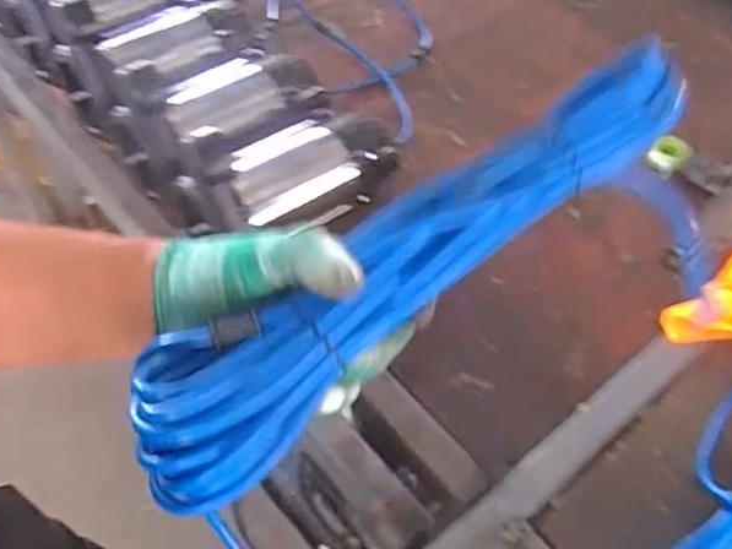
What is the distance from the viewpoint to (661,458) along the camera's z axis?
0.634 metres

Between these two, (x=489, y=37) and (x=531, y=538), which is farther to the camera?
(x=489, y=37)

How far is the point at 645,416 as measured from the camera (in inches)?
26.02

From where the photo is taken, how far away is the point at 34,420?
1.318 m

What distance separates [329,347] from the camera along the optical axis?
1.107ft

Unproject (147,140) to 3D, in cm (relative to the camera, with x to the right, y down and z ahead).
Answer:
(-23.0, -14.2, 74.4)

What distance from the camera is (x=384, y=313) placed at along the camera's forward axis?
354 mm

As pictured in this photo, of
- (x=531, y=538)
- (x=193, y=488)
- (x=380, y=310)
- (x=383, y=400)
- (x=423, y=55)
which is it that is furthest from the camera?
(x=423, y=55)

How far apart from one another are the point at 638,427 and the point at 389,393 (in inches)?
9.42

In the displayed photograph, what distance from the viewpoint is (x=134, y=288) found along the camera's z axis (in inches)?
14.86

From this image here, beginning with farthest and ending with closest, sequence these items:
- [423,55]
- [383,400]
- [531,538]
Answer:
1. [423,55]
2. [383,400]
3. [531,538]

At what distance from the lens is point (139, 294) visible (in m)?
0.378

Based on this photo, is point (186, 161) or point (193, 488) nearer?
point (193, 488)

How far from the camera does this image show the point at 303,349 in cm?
33.6

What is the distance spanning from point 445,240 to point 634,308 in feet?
1.575

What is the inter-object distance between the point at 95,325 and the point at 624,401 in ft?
1.640

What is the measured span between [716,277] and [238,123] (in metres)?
0.548

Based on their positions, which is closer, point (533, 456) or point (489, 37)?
point (533, 456)

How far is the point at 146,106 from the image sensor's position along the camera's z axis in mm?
725

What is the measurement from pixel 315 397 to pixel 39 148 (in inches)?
59.88

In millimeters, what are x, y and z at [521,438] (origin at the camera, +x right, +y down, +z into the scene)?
(146, 153, 647)

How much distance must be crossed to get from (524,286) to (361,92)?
35.5cm

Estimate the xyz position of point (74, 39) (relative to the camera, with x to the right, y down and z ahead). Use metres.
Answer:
(-0.318, -0.257, 0.774)
